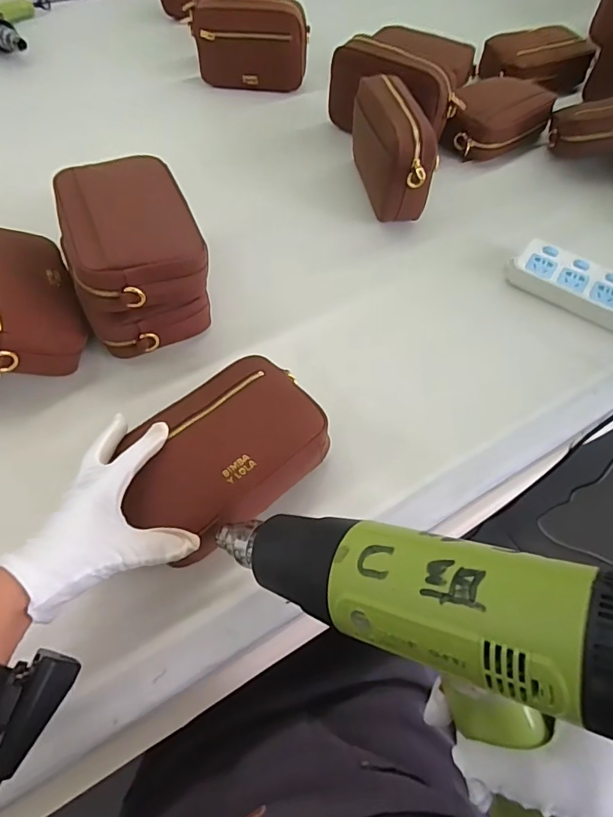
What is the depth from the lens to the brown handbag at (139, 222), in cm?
51.0
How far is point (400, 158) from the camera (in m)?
0.614
